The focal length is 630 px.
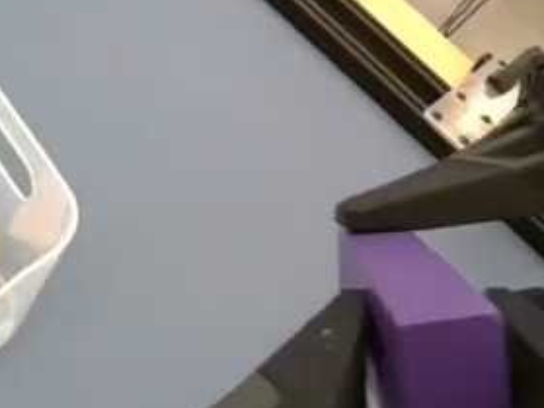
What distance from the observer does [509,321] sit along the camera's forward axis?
0.09 metres

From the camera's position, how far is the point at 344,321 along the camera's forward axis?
3.52 inches

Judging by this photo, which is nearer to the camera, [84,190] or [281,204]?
[84,190]

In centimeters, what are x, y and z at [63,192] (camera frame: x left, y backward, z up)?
(7.8, -25.4, 0.4)

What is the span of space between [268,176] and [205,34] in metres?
0.13

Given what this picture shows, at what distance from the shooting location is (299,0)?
0.54m

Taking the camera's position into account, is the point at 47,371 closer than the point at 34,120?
Yes

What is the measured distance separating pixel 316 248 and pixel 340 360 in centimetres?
32.2

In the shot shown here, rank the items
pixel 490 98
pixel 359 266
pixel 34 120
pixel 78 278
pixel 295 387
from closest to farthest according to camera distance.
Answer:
pixel 295 387 < pixel 359 266 < pixel 78 278 < pixel 34 120 < pixel 490 98

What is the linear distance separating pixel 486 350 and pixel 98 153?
326 mm

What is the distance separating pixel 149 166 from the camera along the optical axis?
386 mm

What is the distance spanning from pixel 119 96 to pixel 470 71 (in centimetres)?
34.0

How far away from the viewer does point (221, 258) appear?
365mm

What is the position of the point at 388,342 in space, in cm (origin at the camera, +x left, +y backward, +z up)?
(-1.6, -8.7, -1.9)

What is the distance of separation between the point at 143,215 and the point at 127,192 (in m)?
0.02

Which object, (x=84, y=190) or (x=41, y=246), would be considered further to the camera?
(x=84, y=190)

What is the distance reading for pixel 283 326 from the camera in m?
0.35

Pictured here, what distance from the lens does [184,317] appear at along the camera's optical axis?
0.33m

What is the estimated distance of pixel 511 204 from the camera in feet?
0.42

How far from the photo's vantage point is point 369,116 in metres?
0.51

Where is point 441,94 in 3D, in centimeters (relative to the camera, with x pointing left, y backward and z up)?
(-14.8, -53.7, 9.5)

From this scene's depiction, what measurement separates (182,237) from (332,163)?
0.14m

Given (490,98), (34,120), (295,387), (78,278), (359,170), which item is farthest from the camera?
(490,98)
